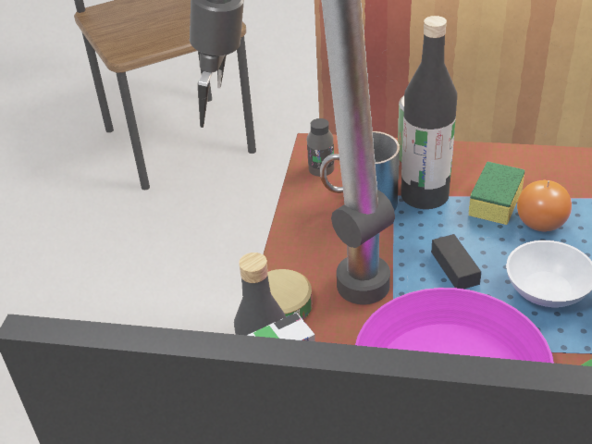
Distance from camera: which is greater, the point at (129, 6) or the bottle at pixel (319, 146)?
The point at (129, 6) lies farther out.
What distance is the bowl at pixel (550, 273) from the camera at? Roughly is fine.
Its depth is about 118cm.
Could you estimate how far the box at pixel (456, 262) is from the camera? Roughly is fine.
The depth is 117cm.
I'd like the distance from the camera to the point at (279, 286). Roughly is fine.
It's roughly 114cm from the lens.
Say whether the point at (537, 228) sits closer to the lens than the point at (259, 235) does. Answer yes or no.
Yes.
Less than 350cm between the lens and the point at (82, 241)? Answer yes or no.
Yes.
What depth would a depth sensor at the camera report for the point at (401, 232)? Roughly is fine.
Estimated at 127cm.
